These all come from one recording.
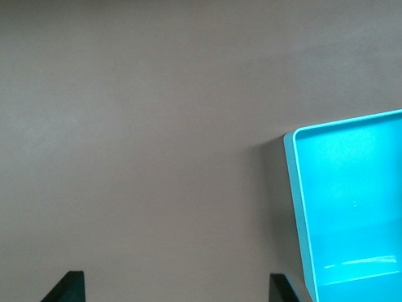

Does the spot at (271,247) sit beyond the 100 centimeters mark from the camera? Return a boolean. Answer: false
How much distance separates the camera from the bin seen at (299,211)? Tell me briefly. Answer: Estimated at 53.3 centimeters.
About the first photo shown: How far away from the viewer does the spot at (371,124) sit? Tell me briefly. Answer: Around 57.3 centimeters.
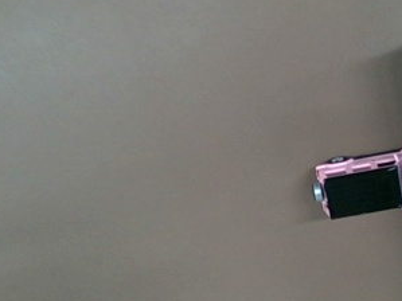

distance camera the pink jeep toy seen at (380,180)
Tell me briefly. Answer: 47.9 centimeters, roughly.
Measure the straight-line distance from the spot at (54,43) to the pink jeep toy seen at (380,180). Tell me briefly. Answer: Just about 35.6 centimeters.
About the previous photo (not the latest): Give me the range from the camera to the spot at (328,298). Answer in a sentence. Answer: That's 55.7 centimeters.
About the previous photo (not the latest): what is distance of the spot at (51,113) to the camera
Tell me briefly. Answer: Close to 57.7 centimeters.
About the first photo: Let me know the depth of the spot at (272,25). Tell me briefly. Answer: Depth: 56.2 centimeters.
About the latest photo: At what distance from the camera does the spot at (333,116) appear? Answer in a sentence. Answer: Its depth is about 52.1 centimeters.
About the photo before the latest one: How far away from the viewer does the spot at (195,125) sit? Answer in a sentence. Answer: I'd say 57.5 centimeters.
